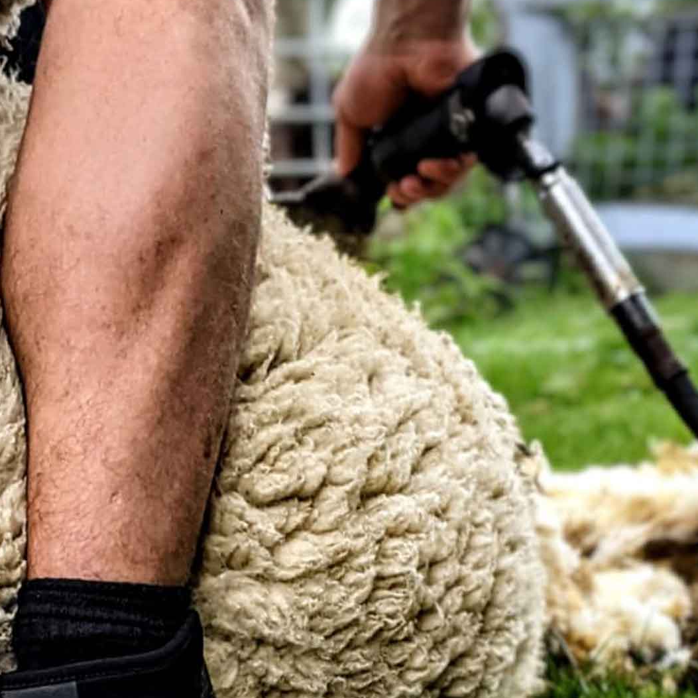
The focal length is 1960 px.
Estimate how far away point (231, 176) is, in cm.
110.9
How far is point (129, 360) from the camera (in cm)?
107.5
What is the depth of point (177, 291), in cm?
108.5
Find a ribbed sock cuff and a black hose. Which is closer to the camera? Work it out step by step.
Ribbed sock cuff: at (93, 620), depth ≈ 105.8 cm
Black hose: at (670, 374), depth ≈ 160.1 cm
Comparison: 105.8 < 160.1
Closer: ribbed sock cuff
